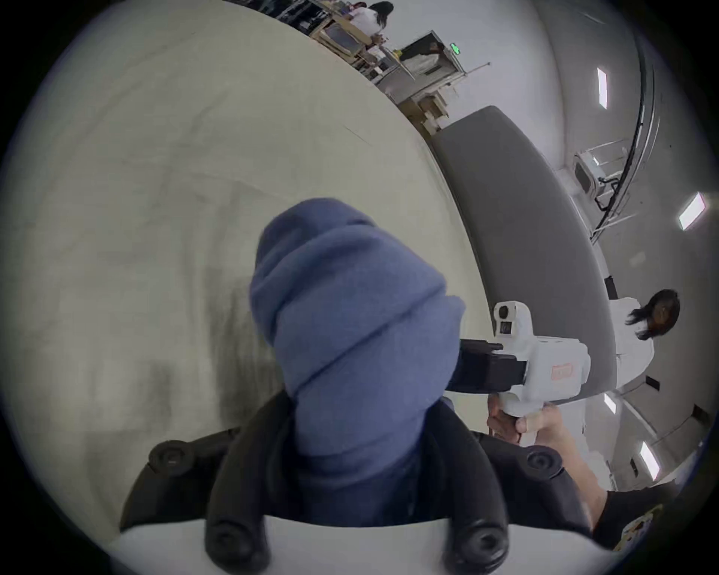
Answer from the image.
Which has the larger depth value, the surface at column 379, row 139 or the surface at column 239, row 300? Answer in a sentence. The surface at column 379, row 139 is the farther one.
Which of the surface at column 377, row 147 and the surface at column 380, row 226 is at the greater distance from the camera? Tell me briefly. The surface at column 377, row 147, I'd say.
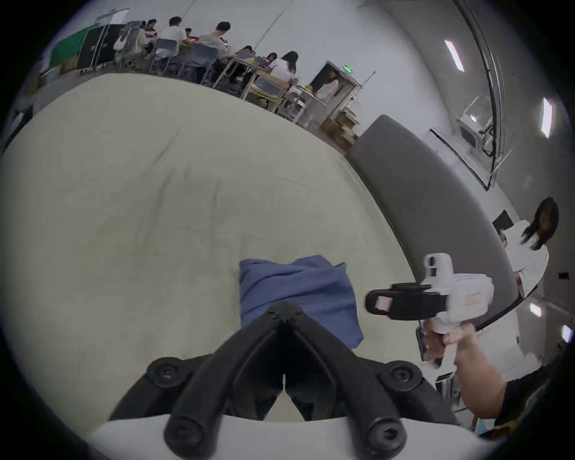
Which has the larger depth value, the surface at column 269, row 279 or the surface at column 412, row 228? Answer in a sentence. The surface at column 412, row 228 is the farther one.
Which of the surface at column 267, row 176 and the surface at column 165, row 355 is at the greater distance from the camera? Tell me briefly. The surface at column 267, row 176, I'd say.
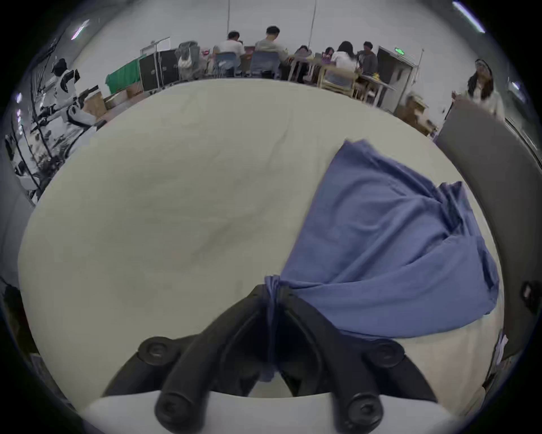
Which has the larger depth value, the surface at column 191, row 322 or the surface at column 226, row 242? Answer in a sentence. The surface at column 226, row 242 is the farther one.
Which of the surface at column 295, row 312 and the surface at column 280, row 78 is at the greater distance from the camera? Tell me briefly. The surface at column 280, row 78, I'd say.
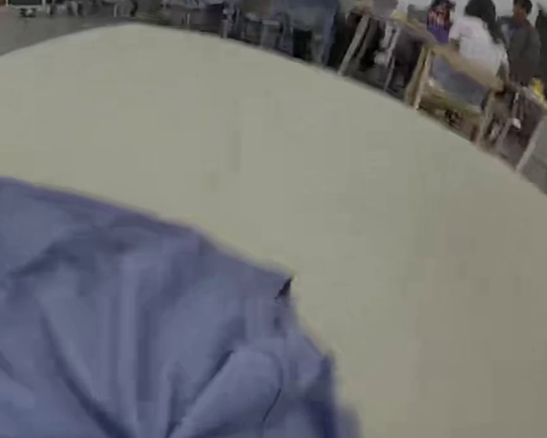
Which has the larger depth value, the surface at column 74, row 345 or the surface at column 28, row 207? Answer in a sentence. The surface at column 28, row 207 is the farther one.
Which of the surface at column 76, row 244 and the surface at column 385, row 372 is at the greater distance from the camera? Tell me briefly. The surface at column 385, row 372, I'd say.
